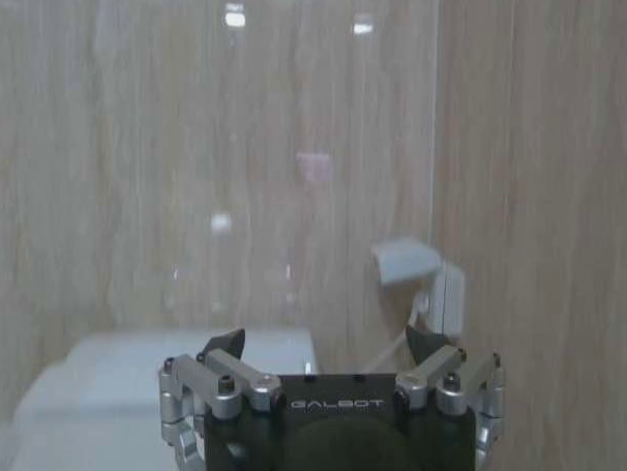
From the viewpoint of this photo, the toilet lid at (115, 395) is 39.4 centimetres away.
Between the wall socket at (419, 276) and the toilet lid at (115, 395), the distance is 48.0 centimetres.
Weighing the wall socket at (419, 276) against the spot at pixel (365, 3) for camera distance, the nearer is the wall socket at (419, 276).
